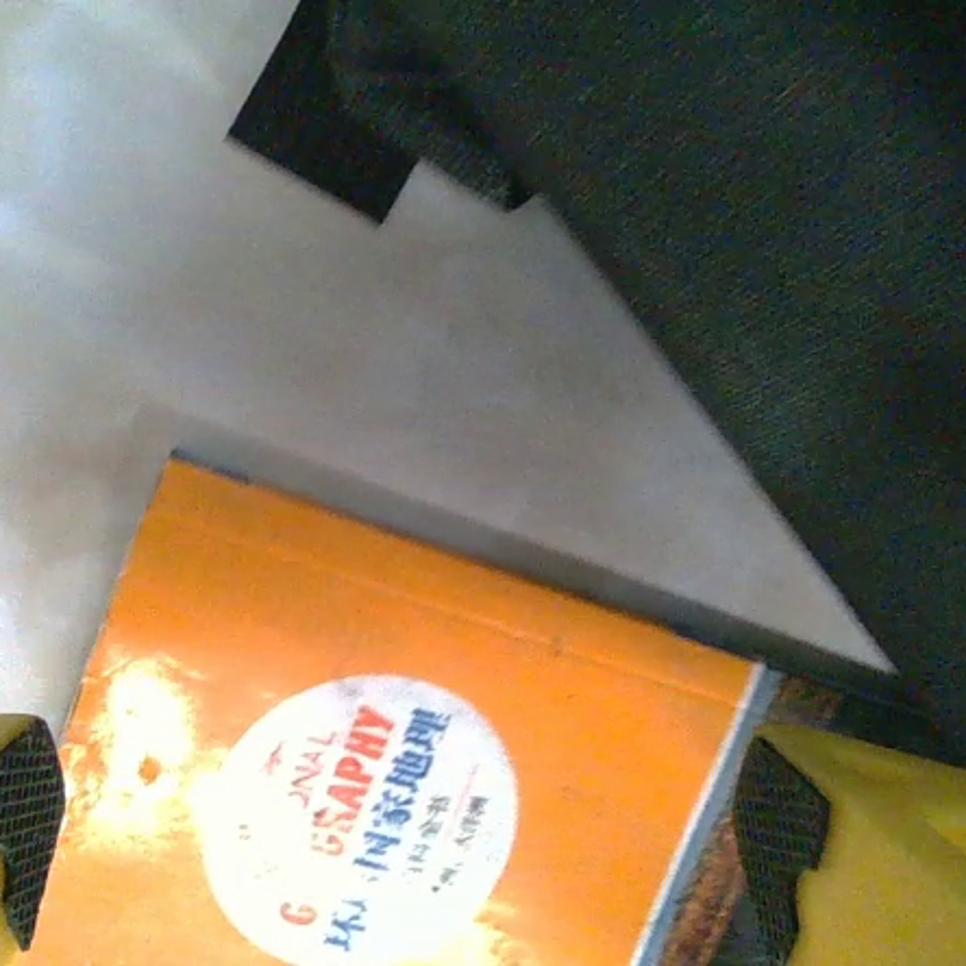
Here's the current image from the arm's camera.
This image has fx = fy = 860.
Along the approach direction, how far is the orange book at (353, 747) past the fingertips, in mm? ~32 millimeters
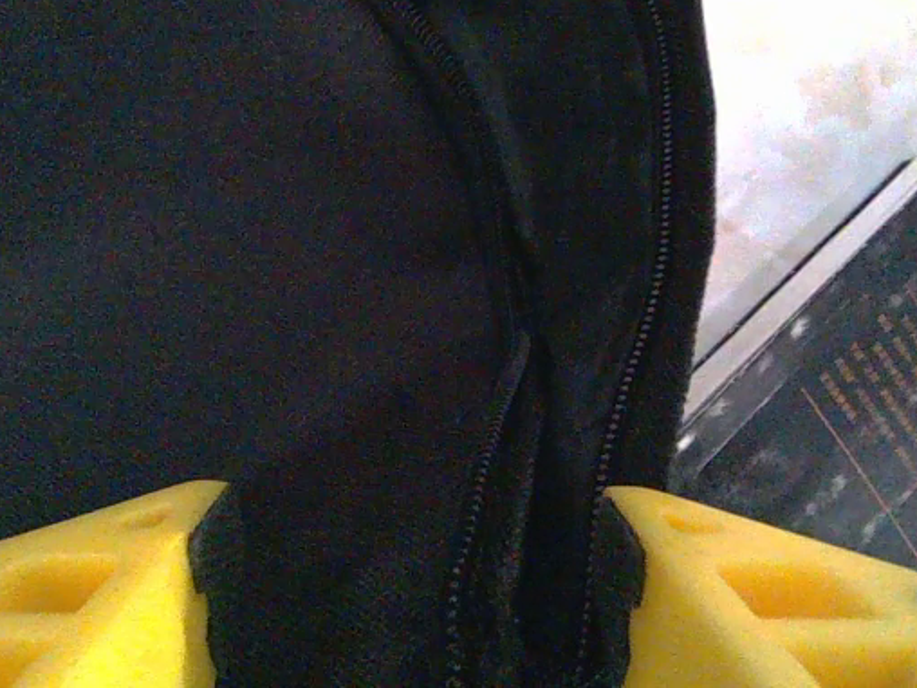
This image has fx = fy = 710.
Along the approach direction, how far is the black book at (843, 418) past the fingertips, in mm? ~115 millimeters
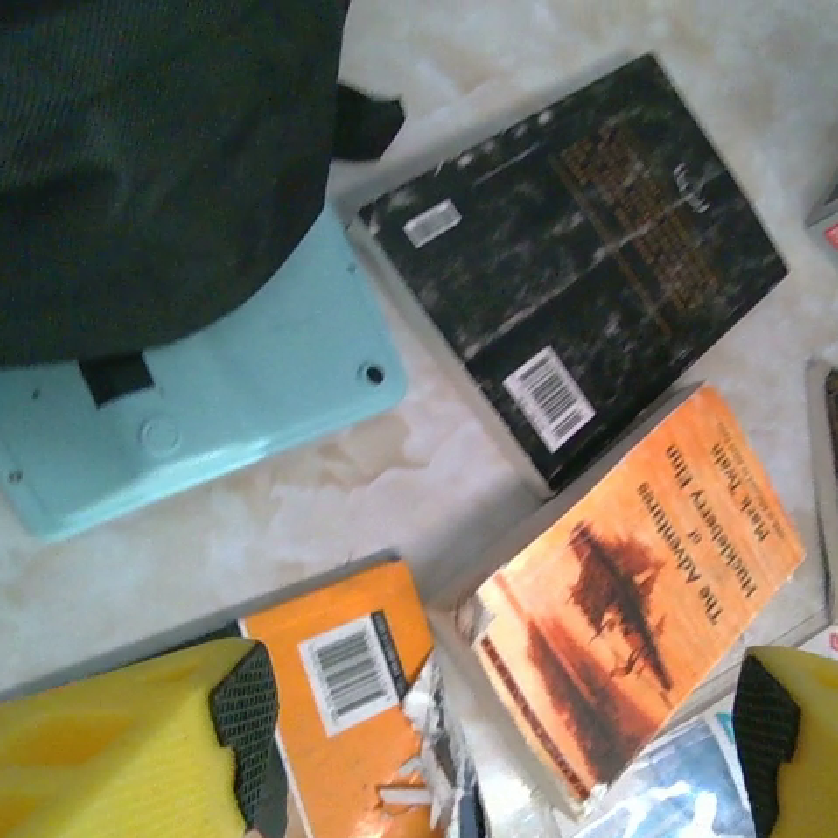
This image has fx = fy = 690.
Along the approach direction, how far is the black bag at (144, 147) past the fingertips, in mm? ~101 millimeters
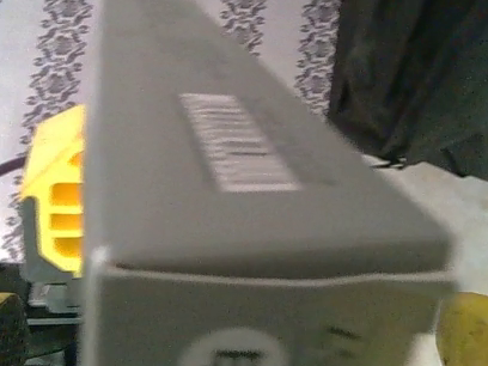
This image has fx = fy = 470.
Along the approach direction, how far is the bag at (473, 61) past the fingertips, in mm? ~161 millimeters
